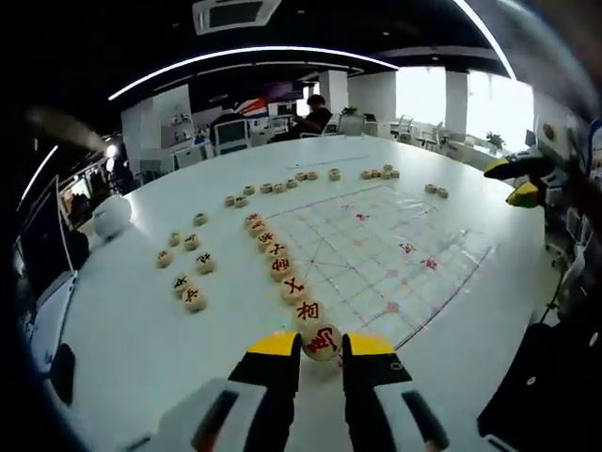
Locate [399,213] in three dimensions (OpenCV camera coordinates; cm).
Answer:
(13.1, -4.8, 29.0)

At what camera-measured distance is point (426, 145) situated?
354.6 centimetres

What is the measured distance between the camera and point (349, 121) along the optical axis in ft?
8.620

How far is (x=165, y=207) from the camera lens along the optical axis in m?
0.388

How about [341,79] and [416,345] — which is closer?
[416,345]

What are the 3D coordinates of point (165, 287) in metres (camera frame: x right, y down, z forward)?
(-0.183, 0.053, 0.185)

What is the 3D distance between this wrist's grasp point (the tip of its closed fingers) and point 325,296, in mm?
53

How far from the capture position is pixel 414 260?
8.06 inches

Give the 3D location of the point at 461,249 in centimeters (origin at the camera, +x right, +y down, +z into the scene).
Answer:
(19.4, 0.6, 21.2)

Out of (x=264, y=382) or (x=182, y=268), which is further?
(x=182, y=268)

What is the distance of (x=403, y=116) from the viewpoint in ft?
11.399

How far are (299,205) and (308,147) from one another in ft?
1.869

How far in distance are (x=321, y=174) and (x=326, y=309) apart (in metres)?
0.358

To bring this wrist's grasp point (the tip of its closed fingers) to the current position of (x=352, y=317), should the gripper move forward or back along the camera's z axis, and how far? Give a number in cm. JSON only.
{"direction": "forward", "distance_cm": 3.1}

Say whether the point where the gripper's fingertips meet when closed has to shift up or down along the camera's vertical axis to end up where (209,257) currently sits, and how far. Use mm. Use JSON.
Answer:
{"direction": "up", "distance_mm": 35}

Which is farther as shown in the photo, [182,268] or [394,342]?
[182,268]

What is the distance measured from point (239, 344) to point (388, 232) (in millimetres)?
217

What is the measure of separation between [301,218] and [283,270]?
0.117m

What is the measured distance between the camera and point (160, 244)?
259 mm

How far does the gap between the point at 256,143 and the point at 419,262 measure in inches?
117.38

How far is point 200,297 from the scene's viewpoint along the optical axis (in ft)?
0.541

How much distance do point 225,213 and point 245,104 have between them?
20.084 feet

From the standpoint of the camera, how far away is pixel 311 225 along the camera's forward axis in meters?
0.272

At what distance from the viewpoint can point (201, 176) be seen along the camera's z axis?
568 mm

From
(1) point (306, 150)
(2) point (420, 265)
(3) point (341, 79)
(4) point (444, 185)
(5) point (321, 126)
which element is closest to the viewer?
(2) point (420, 265)

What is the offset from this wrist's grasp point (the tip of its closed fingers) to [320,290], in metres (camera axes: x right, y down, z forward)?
(0.007, -0.007, 0.057)

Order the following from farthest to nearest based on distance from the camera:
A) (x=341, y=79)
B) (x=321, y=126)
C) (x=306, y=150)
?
(x=341, y=79), (x=321, y=126), (x=306, y=150)
